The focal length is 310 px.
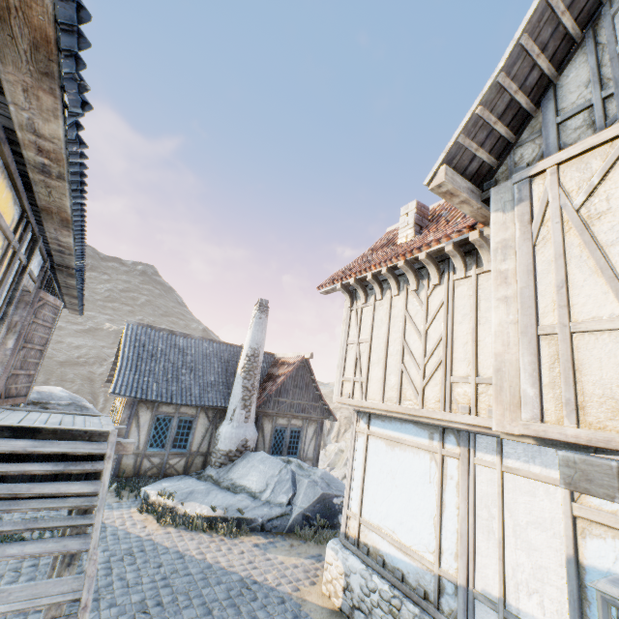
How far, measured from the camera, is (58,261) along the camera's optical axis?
6.01 meters

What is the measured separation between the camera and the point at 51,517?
146 inches

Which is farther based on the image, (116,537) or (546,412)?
(116,537)

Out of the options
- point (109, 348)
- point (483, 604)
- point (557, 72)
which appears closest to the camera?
point (557, 72)

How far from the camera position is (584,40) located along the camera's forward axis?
147 inches

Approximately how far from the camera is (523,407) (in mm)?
3051

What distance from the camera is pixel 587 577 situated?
254 cm

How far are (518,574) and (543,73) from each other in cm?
649

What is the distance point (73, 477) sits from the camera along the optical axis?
4.64 m

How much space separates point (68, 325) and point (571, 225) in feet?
239

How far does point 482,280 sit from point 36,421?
7.56 metres

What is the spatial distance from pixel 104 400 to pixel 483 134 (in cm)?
4702

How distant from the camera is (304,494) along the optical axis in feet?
33.6

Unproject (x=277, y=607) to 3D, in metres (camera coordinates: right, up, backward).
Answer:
(-0.64, -5.87, -6.09)

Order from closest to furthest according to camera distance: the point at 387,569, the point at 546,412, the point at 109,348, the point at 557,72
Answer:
1. the point at 546,412
2. the point at 557,72
3. the point at 387,569
4. the point at 109,348

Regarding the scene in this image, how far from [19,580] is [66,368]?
45.1m

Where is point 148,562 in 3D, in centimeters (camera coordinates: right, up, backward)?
(-359, -564, -690)

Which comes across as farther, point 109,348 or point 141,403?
point 109,348

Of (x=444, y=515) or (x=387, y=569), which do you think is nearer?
(x=444, y=515)

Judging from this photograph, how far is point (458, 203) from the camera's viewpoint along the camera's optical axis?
4332 mm

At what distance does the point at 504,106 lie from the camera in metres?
3.89

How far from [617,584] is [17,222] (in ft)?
20.5

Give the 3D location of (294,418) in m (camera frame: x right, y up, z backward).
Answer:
(-0.74, -5.34, -15.20)
